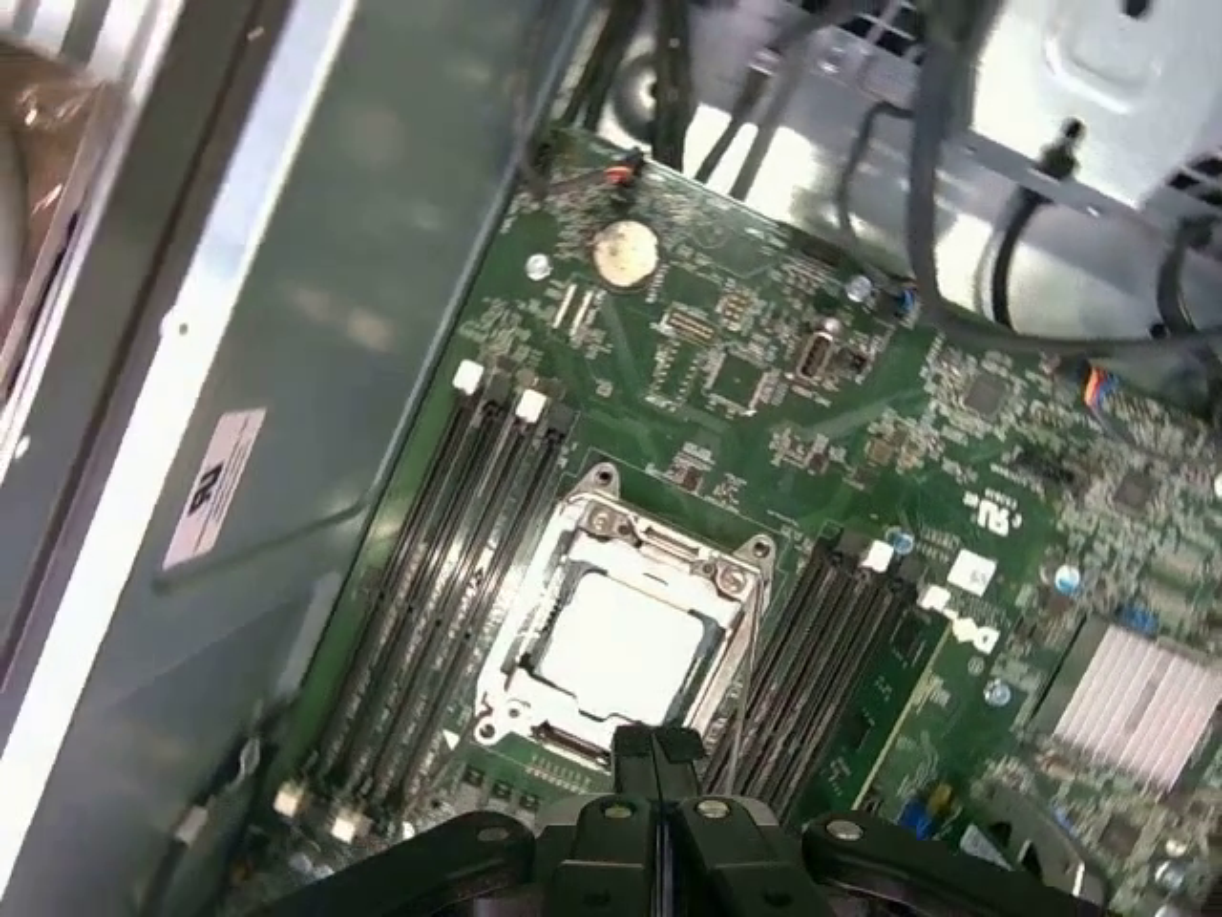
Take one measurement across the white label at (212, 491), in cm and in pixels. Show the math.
Physical size ~ 3.1 cm
Opposite edges: (185, 560), (244, 411)
Size in pixels = sqrt((244 - 185)**2 + (560 - 411)**2) = 160 px
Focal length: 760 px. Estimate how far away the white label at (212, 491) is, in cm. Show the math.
Depth = focal length * physical size / size in pixels = 760 * 3.1 / 160 = 14.7 cm
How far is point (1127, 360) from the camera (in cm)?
25.4
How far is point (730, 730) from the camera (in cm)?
25.5
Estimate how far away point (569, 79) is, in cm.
24.9
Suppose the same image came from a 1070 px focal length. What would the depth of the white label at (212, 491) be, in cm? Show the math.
Depth = focal length * physical size / size in pixels = 1070 * 3.1 / 160 = 20.7 cm
